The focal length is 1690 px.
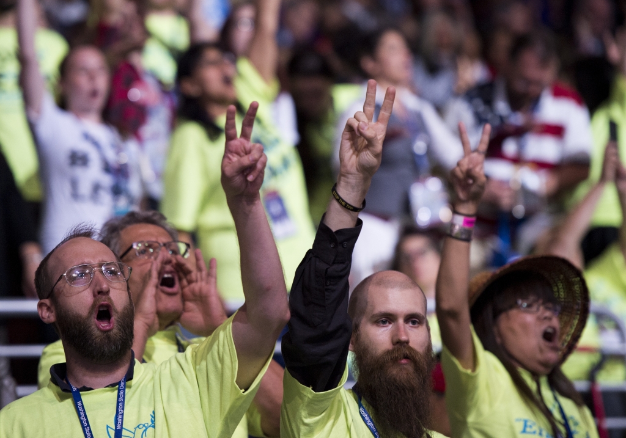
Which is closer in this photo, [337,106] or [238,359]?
[238,359]

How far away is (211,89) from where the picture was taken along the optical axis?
10.4 meters

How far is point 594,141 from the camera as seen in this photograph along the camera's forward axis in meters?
13.0

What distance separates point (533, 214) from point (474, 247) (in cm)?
99

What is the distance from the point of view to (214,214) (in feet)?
32.0

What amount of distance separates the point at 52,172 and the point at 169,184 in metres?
0.79

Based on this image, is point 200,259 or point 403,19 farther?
point 403,19

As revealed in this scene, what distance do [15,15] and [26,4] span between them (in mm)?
767

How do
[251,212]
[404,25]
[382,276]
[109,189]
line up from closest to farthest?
[251,212], [382,276], [109,189], [404,25]

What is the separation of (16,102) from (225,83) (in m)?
1.31

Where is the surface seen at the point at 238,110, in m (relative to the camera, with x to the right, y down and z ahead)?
(-0.47, -0.69, 10.68)

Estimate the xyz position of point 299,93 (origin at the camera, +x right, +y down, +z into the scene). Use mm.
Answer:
(-99, -906, 12227)

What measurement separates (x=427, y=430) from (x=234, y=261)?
3946 mm

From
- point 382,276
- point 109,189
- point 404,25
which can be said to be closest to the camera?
point 382,276

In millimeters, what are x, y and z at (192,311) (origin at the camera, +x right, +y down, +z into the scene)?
(-475, 367, 6687)

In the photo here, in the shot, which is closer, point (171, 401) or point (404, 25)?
point (171, 401)

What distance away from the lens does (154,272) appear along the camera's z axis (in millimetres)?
6457

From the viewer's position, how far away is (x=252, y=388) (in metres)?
5.13

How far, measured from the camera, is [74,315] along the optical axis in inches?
211

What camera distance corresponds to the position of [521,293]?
7668 mm

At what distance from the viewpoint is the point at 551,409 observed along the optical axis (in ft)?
24.3

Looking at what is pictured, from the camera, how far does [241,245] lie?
4957mm

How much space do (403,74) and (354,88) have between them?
0.54 metres
